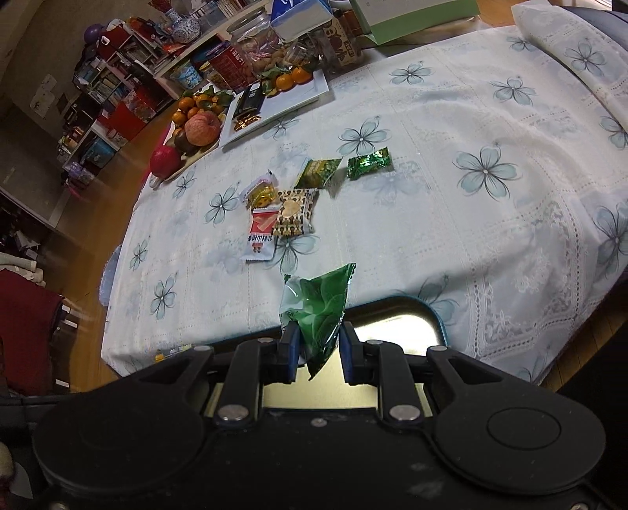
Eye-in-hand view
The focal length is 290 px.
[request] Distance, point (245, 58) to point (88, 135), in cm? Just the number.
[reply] 309.1
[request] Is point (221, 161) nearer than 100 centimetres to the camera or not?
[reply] Yes.
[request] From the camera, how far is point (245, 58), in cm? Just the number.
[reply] 59.7
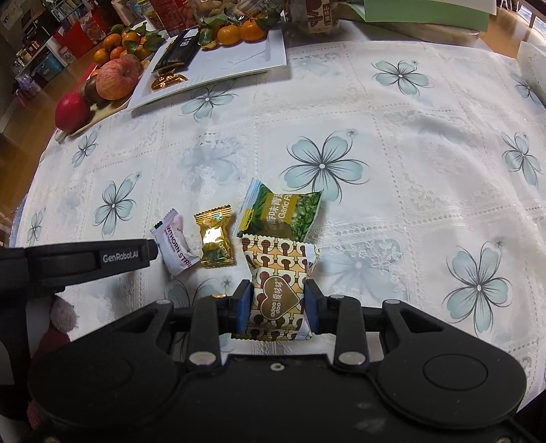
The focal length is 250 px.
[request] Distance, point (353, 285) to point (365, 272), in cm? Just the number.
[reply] 1.4
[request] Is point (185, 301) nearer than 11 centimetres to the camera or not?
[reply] No.
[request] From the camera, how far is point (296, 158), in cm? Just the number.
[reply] 24.0
